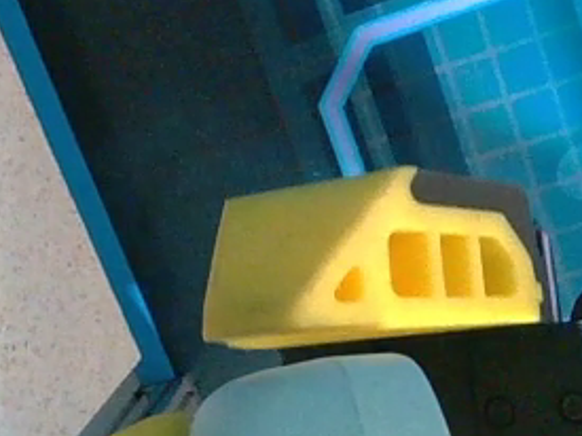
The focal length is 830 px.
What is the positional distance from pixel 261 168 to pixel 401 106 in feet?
0.405

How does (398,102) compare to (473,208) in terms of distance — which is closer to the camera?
(473,208)

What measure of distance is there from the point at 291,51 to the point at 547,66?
0.635 ft

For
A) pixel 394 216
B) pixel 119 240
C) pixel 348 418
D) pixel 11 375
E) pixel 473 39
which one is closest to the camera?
pixel 348 418

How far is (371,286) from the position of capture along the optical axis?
0.395ft

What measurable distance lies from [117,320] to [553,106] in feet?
1.229

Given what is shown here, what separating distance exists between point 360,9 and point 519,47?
0.399 feet

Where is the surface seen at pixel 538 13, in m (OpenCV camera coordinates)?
(0.181, -0.149, 0.587)

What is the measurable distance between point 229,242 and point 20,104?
534 millimetres

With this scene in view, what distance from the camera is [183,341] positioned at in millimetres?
731

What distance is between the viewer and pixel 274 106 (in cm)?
65.0

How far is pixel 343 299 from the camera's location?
0.119 metres

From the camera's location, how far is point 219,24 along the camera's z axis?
25.18 inches

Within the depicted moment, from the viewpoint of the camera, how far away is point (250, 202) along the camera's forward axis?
136 millimetres

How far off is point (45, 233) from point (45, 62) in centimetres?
16.0

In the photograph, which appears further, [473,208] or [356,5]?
[356,5]

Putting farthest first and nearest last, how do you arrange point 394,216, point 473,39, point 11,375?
point 473,39, point 11,375, point 394,216

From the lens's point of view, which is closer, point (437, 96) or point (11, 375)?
point (11, 375)

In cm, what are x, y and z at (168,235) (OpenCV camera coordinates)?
(-10.3, 1.4, 70.4)

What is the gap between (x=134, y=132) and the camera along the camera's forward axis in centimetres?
68.2

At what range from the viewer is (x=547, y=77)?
59.9 cm

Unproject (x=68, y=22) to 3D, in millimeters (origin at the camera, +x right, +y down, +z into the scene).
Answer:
(-179, -158, 666)

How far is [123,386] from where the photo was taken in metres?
0.672
